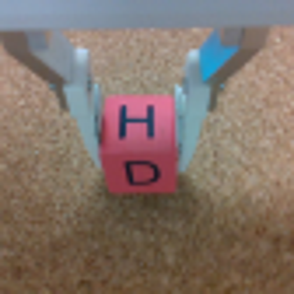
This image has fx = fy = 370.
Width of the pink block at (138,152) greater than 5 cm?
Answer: No
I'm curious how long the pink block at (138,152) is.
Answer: 5.1 cm
